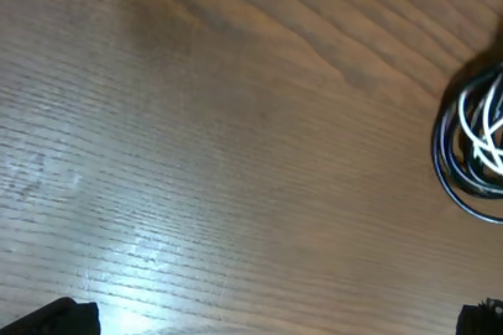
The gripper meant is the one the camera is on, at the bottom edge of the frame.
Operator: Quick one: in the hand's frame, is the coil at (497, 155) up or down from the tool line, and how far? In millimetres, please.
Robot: down: 29 millimetres
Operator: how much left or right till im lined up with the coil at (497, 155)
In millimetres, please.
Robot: right: 144 millimetres
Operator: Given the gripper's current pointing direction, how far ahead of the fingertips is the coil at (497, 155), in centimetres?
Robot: approximately 17 centimetres
